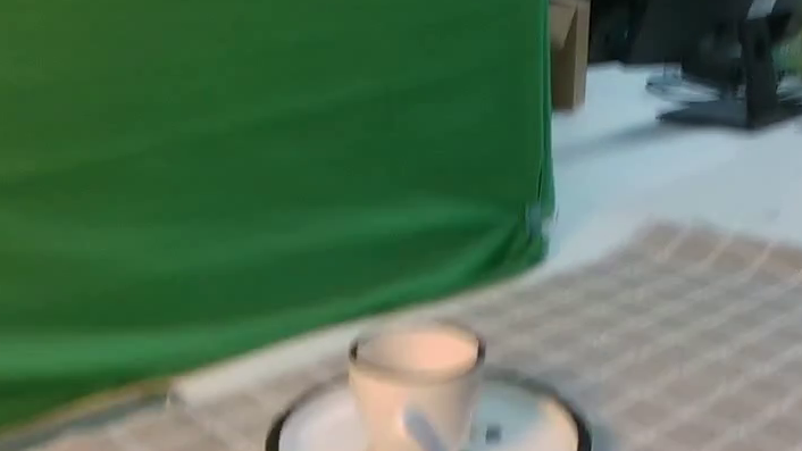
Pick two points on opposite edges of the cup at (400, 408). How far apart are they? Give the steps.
Physical size ≈ 6.5 cm
Edges: (358, 408), (475, 408)
Apparent size = 475 − 358 = 117 px
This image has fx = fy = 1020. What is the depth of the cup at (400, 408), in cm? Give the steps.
Distance from the camera = focal length × physical size / apparent size = 1020 × 6.5 / 117 = 56.7 cm
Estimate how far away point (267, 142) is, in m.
0.738
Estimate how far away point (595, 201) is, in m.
1.168
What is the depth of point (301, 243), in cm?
77.9
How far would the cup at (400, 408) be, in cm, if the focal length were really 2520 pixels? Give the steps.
Distance from the camera = focal length × physical size / apparent size = 2520 × 6.5 / 117 = 140.0 cm
